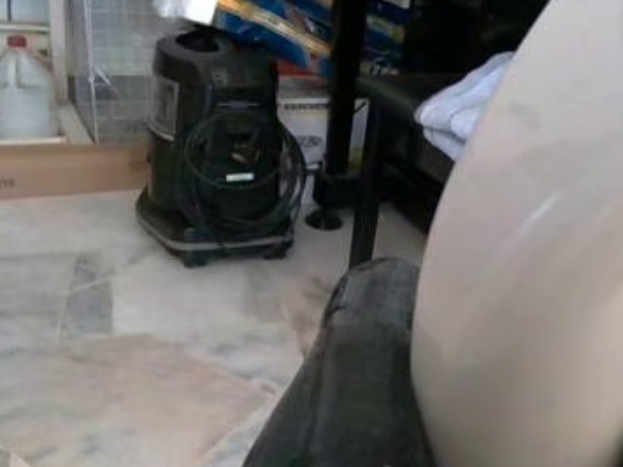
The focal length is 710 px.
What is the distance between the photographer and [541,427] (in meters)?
0.058

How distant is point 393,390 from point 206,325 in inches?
47.17

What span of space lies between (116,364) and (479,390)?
3.725 ft

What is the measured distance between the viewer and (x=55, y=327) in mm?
1205

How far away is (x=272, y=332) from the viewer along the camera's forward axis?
1.239 metres

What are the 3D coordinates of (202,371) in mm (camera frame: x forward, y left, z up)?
(1136, 169, -217)

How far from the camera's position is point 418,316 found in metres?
0.063

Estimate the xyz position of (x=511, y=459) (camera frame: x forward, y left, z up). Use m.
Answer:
(0.060, -0.018, -0.020)

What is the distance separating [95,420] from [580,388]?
1.053m

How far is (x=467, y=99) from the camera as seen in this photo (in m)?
0.931

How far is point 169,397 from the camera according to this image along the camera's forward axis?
1.075 metres

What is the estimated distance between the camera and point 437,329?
60 mm

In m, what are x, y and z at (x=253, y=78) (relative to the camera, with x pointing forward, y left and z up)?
(1.315, 0.098, 0.275)

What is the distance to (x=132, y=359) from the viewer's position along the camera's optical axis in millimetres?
1150

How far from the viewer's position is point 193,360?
115.6 cm
